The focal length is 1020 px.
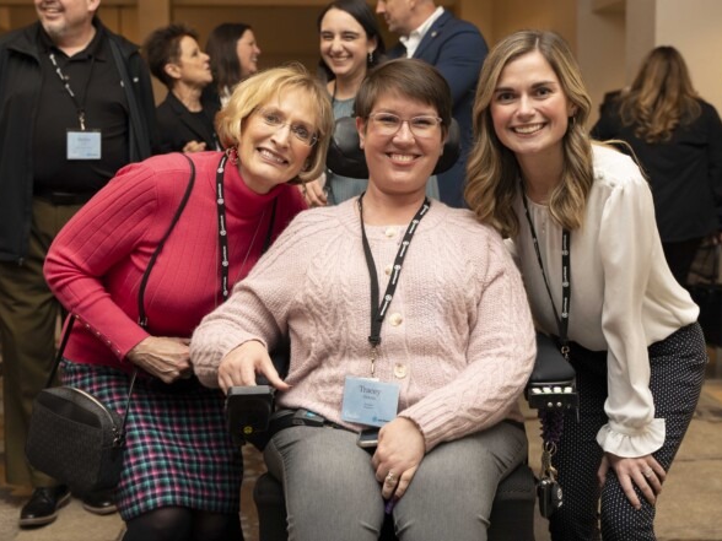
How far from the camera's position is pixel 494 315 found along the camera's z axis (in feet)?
7.38

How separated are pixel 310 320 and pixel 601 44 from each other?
25.4 ft

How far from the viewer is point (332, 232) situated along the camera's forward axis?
2371 millimetres

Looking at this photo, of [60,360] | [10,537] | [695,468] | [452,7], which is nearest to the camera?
[60,360]

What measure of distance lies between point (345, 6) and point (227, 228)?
1.39 metres

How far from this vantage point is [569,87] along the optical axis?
7.52 feet

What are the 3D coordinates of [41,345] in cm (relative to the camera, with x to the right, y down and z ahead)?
(-111, 26, 356)

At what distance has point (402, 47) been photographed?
157 inches

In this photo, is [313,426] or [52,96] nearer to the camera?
[313,426]

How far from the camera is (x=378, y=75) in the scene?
2.34 m

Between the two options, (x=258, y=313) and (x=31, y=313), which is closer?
(x=258, y=313)

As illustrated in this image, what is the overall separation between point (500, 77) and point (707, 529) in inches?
71.3

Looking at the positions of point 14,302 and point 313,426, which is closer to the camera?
point 313,426

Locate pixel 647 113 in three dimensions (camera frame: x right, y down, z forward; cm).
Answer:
(140, -77, 498)

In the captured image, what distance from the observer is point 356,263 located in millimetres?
2290

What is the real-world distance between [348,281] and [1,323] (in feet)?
5.81

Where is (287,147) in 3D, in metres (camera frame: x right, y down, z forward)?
(-0.17, -0.29, 2.43)

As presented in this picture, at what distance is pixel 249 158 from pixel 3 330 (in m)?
1.58

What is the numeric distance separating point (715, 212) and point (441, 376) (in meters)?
3.44

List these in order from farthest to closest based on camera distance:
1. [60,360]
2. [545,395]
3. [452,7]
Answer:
[452,7], [60,360], [545,395]

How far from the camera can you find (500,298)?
226cm

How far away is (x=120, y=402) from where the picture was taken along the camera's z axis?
2448 millimetres

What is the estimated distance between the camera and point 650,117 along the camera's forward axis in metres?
4.98
